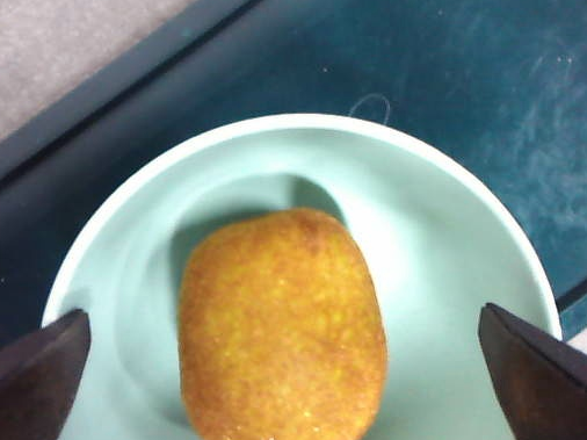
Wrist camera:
L/R offset to the teal bowl @ (441, 230) from the tips?
(A) left 45 mm (B) right 45 mm
(B)
gripper to the yellowish fruit @ (281, 339) move?? left right up down fwd back
left 2 mm; down 8 mm; forward 4 mm
Find the gripper-frame vertical offset from the pointing axis to the teal bowl @ (441, 230).
up 5 mm
Distance between end-effector fingertips and the fruit @ (281, 314)?
8 mm
How far is it, along the gripper's heading, from the fingertips to the teal bowl @ (441, 230)?
(A) 327 mm (B) 81 mm (C) 162 mm (D) 40 mm
(D)
